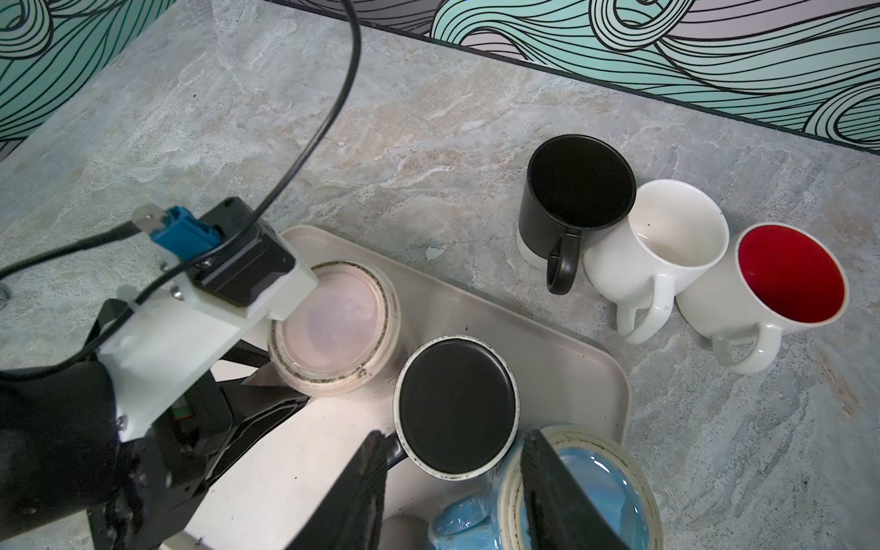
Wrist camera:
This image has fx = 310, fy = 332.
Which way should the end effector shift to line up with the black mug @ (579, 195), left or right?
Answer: Right, as far as I can tell.
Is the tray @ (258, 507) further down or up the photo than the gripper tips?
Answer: The tray @ (258, 507) is further down in the photo.
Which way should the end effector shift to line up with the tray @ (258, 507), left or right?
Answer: Left, as far as I can tell.
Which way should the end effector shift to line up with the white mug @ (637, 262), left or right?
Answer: Right, as far as I can tell.
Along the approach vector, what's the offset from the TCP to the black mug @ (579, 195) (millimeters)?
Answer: 250 millimeters forward.
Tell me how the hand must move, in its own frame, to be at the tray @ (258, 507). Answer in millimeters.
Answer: The fingertips will meet the tray @ (258, 507) after a gripper-frame move of 157 millimeters left, 185 millimeters down and 82 millimeters forward.
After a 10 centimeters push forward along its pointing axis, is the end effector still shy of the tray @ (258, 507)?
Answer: no
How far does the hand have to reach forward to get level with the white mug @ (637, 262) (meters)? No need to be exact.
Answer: 0.18 meters or so.
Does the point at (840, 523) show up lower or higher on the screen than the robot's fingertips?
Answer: In the image, the point at (840, 523) appears lower than the robot's fingertips.
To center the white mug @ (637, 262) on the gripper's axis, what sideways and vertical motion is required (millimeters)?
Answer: It's 160 millimeters right and 24 millimeters down in the gripper's frame.
